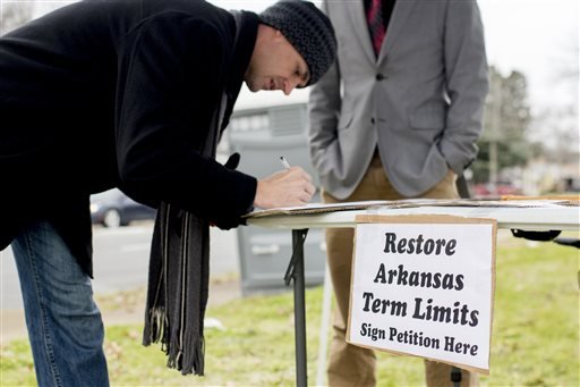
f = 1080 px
The camera depth at the white sign paper is 261 cm.
In this image, the depth of the black fringed scarf seen at (190,243) is roughly 294 cm.
The blue jeans lie at roughly 297 cm from the camera.
Point (307,18) sits 292 cm from the camera.
Point (117,24) lies at roughly 276 cm from the camera.
